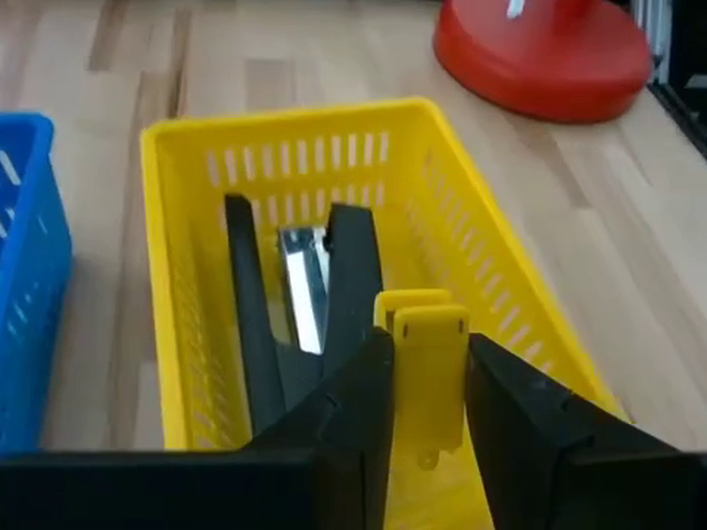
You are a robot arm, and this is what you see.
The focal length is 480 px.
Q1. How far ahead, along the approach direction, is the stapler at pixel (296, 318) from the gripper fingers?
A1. Approx. 5.3 cm.

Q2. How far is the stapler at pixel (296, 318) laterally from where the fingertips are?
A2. 4.1 cm to the left, approximately.

